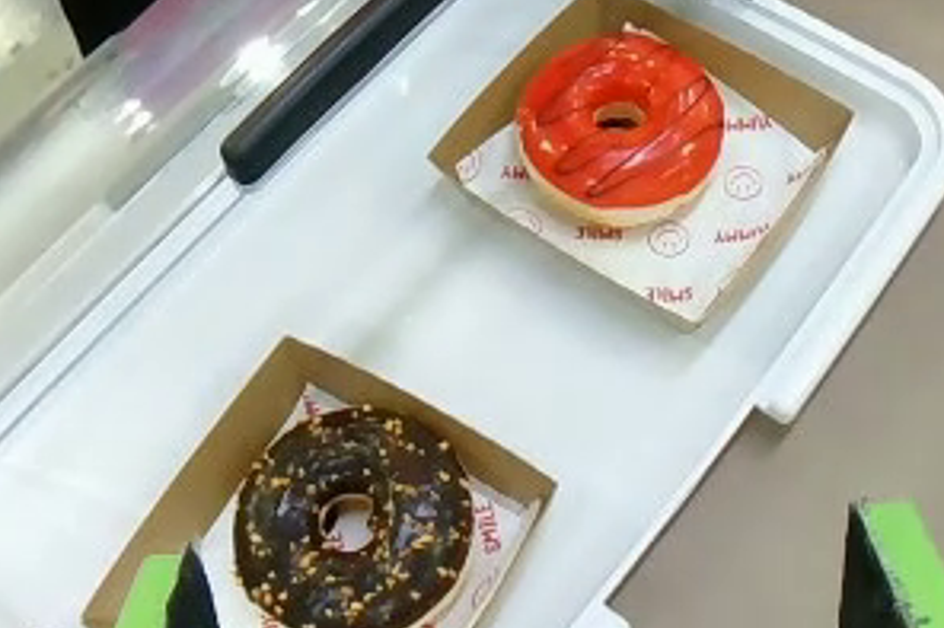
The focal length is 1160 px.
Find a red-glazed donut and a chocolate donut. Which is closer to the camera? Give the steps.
Red-glazed donut: at (617, 119), depth ~ 51.2 cm
Chocolate donut: at (326, 591), depth ~ 40.4 cm
Comparison: 40.4 < 51.2
Closer: chocolate donut
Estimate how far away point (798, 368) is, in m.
0.441
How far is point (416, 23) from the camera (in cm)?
33.7
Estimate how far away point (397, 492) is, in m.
0.413
